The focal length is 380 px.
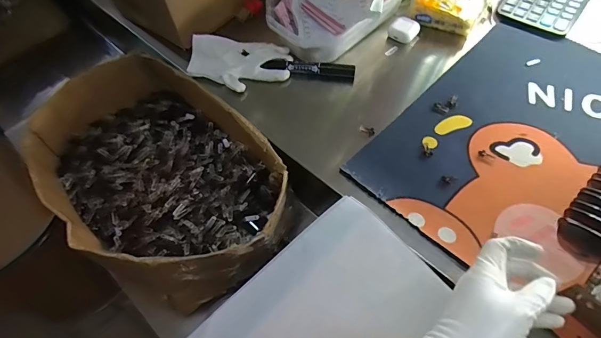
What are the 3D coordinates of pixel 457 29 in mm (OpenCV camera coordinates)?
(269, -238, 650)

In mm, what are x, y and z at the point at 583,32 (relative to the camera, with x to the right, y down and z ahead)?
(455, -219, 612)

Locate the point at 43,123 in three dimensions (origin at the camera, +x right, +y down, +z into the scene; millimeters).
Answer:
(-430, -76, 635)

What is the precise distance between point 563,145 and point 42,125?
801 mm

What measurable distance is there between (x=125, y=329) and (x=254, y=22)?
51.00 inches

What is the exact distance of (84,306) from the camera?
4.401ft

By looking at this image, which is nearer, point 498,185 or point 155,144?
point 498,185

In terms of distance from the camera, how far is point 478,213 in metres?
0.470

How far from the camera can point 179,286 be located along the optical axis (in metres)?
0.506

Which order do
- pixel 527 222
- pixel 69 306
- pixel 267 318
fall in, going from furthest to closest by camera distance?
1. pixel 69 306
2. pixel 527 222
3. pixel 267 318

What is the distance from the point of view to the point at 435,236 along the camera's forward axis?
0.457 meters

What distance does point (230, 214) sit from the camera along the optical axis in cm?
59.1

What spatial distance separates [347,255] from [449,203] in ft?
0.506

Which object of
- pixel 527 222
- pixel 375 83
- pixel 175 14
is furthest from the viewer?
pixel 375 83

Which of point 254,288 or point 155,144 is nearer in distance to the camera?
point 254,288

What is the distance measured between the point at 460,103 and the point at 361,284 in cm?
32.0

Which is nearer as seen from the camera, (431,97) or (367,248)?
(367,248)

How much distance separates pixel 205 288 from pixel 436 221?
0.334 metres

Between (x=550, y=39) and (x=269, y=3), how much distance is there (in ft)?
1.521

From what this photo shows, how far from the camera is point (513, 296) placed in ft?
1.010

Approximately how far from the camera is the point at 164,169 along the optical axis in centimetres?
63.2

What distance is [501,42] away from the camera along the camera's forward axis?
628 mm

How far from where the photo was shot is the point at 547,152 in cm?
51.0
